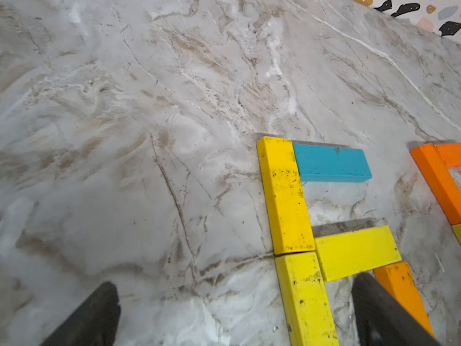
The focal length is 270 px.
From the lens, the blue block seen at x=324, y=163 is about 250 millimetres away.
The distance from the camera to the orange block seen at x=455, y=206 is 303 millimetres.
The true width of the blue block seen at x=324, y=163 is 31 millimetres.
